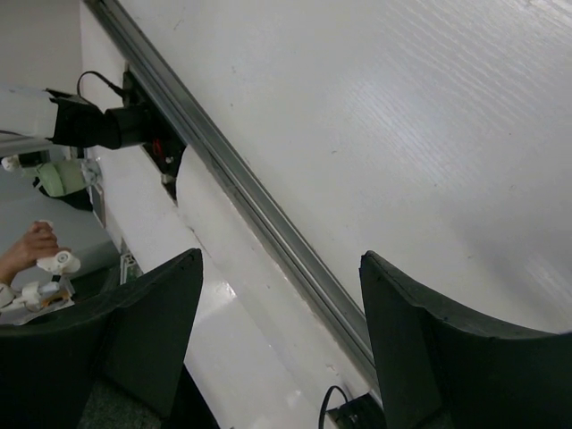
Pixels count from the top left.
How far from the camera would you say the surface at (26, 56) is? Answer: 665 millimetres
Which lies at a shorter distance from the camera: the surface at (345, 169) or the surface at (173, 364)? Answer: the surface at (173, 364)
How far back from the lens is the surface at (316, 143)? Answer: 340 millimetres
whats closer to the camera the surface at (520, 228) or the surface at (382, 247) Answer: the surface at (520, 228)
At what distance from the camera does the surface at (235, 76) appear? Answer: 399 millimetres
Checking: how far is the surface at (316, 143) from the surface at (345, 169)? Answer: 40 millimetres
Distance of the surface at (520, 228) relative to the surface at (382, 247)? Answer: 115 millimetres
